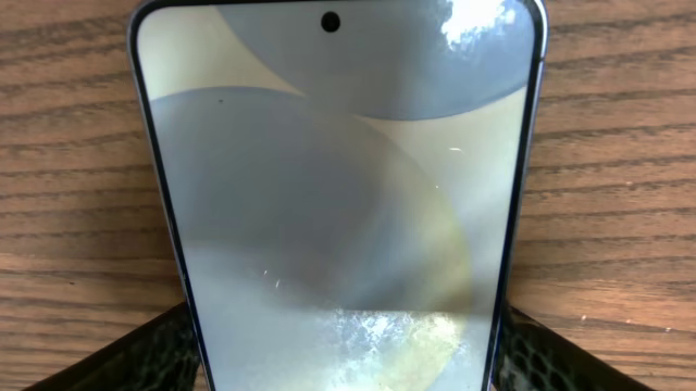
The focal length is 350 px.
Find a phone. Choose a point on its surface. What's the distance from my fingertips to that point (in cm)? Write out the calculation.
Where the fingertips would meet: at (345, 321), depth ≈ 9.5 cm
Phone: at (339, 110), depth ≈ 6.5 cm
Forward = object depth - fingertip depth = 6.5 - 9.5 = -3.0 cm
Right of the fingertips ≈ -0.1 cm
Down from the fingertips ≈ -5.0 cm
Straight-line distance = sqrt(forward^2 + right^2 + down^2) = sqrt((-3.0)^2 + (-0.1)^2 + (-5.0)^2) = 5.8 cm
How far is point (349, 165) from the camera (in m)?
0.070
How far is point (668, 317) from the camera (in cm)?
9.5
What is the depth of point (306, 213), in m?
0.074
